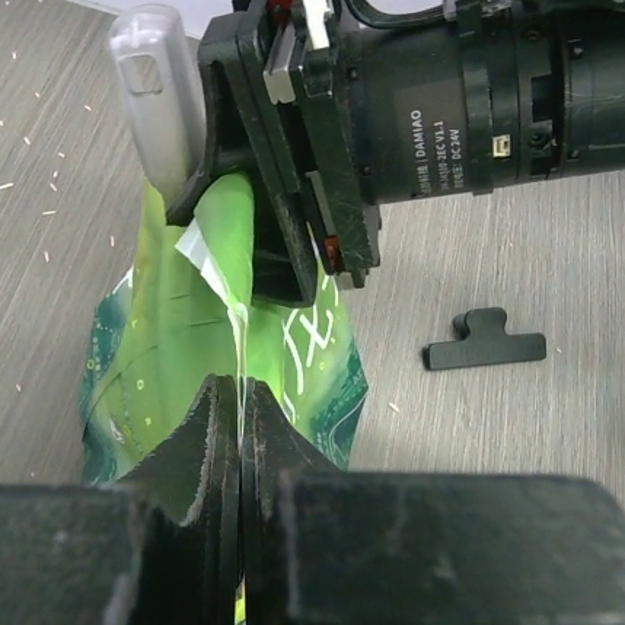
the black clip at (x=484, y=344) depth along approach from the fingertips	19 centimetres.
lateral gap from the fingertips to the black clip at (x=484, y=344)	Right: 19 centimetres.
